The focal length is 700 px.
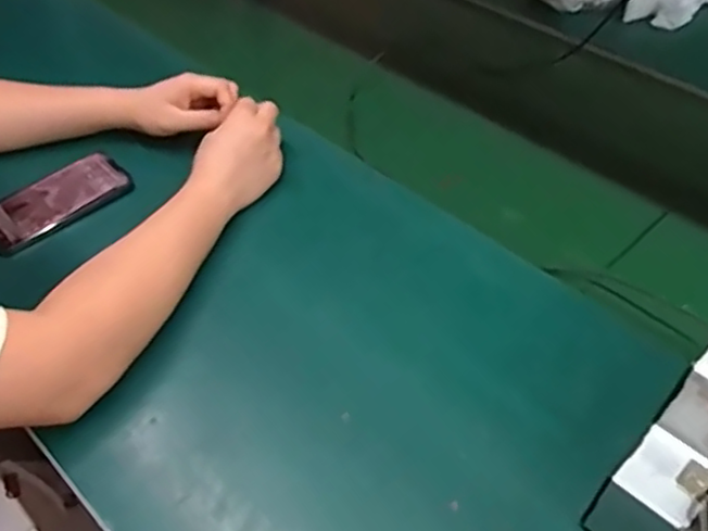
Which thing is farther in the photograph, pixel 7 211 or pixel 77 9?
pixel 77 9

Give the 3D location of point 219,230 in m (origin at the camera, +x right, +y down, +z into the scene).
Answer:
(-0.136, -0.035, 0.701)

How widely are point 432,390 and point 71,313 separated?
0.31 metres

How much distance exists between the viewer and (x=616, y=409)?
575 millimetres

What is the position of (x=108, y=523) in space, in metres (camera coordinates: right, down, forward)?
(-0.181, 0.190, 0.503)

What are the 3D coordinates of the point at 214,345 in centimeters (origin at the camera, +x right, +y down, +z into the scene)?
(-12.5, 7.2, 62.1)

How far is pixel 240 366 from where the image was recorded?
0.60 m

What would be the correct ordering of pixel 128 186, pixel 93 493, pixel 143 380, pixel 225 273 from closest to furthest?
1. pixel 93 493
2. pixel 143 380
3. pixel 225 273
4. pixel 128 186

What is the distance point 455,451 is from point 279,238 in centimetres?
26.8

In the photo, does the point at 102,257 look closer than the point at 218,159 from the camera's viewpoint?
Yes

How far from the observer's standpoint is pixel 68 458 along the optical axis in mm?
543

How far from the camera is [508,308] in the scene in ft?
2.10

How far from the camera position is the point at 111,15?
1.16 m

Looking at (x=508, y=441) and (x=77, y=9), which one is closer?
(x=508, y=441)

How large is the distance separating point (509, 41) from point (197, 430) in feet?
3.03

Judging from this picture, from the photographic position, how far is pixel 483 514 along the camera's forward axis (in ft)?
1.73

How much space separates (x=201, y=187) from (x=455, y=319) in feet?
0.92

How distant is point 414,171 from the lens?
83.0cm

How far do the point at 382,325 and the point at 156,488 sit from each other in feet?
0.77

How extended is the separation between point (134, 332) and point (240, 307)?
0.10m

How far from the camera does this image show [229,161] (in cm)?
71.4

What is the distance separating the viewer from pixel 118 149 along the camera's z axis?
80.0cm

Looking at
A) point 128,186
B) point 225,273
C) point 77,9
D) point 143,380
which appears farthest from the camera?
point 77,9
